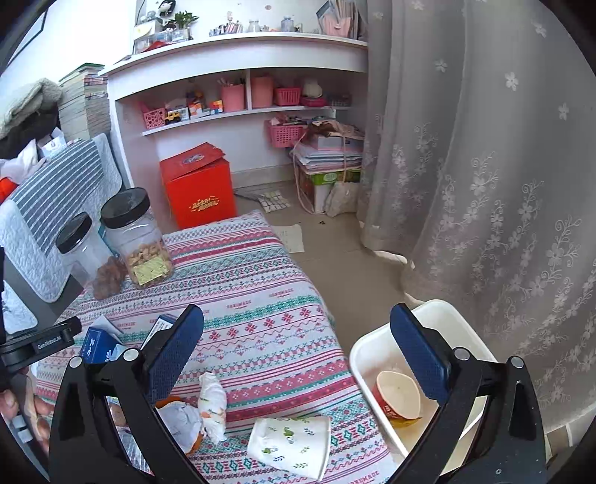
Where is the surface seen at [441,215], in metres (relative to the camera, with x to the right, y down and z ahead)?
(0.332, -0.065, 0.455)

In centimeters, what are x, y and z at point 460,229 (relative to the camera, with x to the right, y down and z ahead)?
(37.4, -3.0, 43.2)

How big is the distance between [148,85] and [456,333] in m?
0.998

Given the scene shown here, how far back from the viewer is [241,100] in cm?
83.1

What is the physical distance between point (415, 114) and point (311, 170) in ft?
1.466

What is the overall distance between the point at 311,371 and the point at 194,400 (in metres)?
0.163

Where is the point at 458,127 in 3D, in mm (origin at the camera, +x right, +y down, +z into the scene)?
(335, -243, 349)

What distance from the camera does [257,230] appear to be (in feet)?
1.622

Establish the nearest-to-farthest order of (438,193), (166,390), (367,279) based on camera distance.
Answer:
(166,390)
(438,193)
(367,279)

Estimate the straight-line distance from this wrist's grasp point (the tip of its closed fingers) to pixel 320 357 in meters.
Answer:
0.196

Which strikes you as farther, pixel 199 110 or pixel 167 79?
pixel 199 110

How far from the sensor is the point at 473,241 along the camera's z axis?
1.417 feet

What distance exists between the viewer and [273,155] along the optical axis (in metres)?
1.183

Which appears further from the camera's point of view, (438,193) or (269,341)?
(438,193)

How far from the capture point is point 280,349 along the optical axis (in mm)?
293

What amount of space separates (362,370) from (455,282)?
391 millimetres

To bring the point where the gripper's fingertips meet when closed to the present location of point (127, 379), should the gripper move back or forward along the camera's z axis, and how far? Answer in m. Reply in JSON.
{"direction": "back", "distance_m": 0.081}

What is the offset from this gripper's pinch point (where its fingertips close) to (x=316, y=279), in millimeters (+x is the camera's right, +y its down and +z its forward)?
(57, 83, 612)

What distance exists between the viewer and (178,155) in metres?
0.895

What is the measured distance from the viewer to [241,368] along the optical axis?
270mm

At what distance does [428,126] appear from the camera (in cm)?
48.4

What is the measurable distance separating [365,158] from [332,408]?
0.769 m

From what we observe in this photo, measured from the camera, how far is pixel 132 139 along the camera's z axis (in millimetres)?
628

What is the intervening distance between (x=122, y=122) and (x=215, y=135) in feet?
1.730

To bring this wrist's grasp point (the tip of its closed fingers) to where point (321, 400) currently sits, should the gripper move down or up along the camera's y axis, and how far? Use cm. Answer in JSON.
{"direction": "down", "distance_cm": 15.9}

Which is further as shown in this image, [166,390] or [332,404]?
[332,404]

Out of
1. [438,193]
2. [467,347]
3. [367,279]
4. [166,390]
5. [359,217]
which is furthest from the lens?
[359,217]
